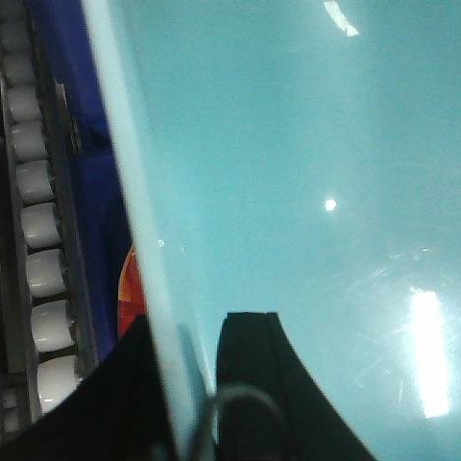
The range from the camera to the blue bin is 19.1 cm.
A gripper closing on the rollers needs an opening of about 2.5 cm.
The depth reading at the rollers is 33.6 cm.
